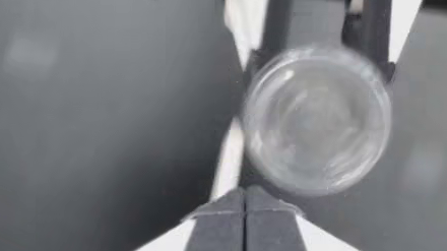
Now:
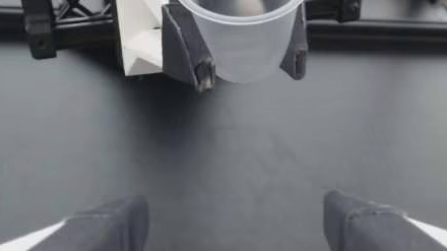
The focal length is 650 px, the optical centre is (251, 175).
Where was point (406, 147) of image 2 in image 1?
out of view
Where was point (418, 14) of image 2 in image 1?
out of view
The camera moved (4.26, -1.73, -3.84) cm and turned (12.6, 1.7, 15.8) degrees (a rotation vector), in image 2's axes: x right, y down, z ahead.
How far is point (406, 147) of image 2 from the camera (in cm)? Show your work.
Match in image 1: out of view, so can't triangulate
Estimated depth ≈ 49.8 cm
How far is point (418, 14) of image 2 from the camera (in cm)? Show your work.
Match in image 1: out of view, so can't triangulate
Estimated depth ≈ 68.7 cm
